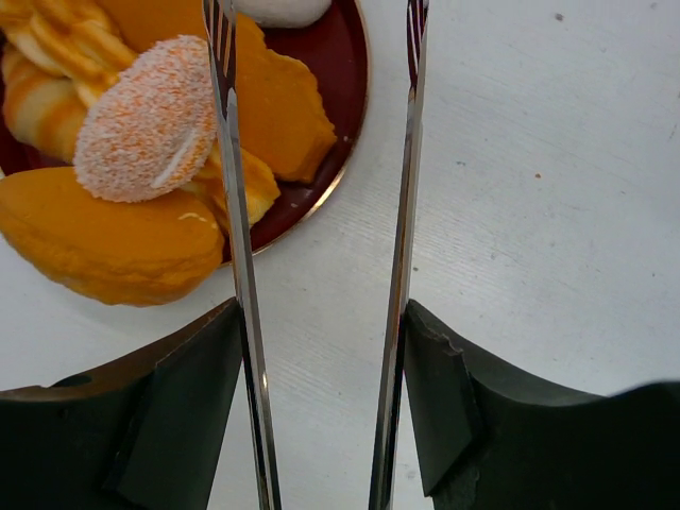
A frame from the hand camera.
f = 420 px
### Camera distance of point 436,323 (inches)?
The distance from the camera to point 436,323 is 4.7 inches.

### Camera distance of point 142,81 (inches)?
The distance from the camera to point 142,81 is 8.6 inches.

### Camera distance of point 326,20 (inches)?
The distance from the camera to point 326,20 is 12.7 inches.

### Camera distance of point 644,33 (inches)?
The distance from the camera to point 644,33 is 12.9 inches.

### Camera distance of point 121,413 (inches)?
The distance from the camera to point 121,413 is 2.6 inches.

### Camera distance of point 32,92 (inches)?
The distance from the camera to point 32,92 is 11.3 inches.

